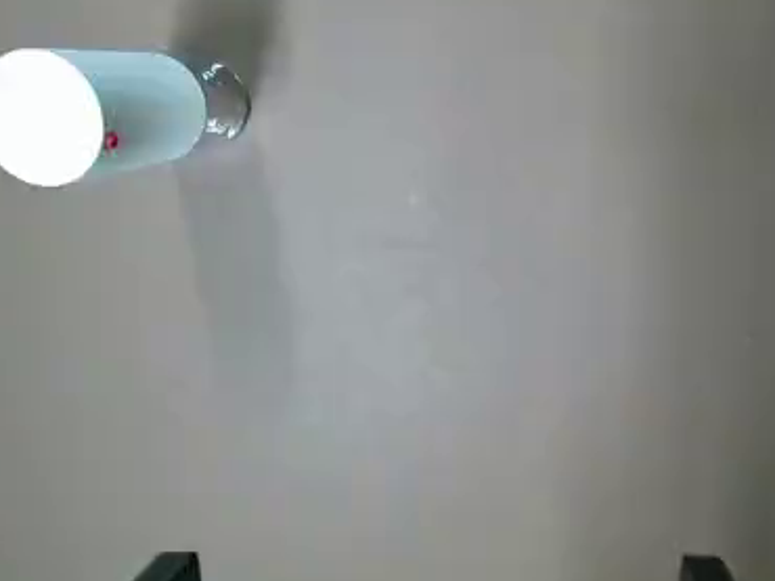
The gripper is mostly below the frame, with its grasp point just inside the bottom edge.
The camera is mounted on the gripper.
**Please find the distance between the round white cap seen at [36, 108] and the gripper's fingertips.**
around 301 mm

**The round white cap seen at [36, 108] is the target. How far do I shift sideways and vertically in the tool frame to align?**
left by 191 mm, then up by 110 mm

